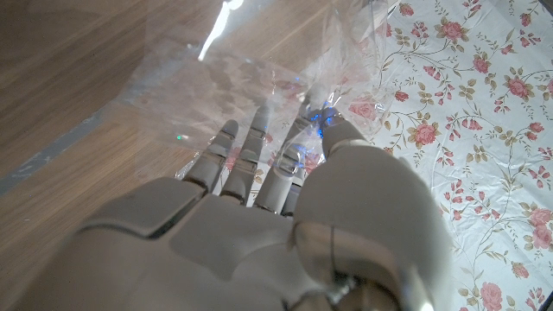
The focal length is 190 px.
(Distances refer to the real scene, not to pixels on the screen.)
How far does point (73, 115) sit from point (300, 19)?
354 mm

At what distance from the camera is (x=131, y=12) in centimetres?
16.7

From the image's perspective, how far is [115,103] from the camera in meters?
0.220

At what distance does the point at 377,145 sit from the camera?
0.532 m

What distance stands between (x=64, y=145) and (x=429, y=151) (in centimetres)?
73.0

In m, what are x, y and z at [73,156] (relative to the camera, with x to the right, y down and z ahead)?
(-0.253, -0.006, 0.233)

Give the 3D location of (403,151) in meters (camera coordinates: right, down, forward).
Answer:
(0.342, -0.027, 0.532)

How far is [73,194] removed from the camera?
0.281 m

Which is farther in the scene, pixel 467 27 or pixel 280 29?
pixel 467 27

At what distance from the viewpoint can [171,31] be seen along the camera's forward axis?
0.672 feet

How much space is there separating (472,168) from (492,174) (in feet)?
0.183

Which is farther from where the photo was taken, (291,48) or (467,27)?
(467,27)

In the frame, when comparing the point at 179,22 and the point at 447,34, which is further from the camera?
the point at 447,34

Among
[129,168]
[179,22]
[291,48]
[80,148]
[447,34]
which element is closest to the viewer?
[179,22]

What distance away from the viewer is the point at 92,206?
0.339 meters

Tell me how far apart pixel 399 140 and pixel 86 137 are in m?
0.642

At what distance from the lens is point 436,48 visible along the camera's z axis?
22.61 inches

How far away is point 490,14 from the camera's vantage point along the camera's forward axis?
584 mm

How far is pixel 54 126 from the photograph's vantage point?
7.58 inches

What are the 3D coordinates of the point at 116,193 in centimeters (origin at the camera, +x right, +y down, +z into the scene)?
(-30.6, 5.3, 35.8)

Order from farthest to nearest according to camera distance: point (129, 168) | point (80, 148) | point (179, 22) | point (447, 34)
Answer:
point (447, 34), point (129, 168), point (80, 148), point (179, 22)

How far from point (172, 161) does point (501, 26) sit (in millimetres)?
991

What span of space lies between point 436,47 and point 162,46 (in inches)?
28.73
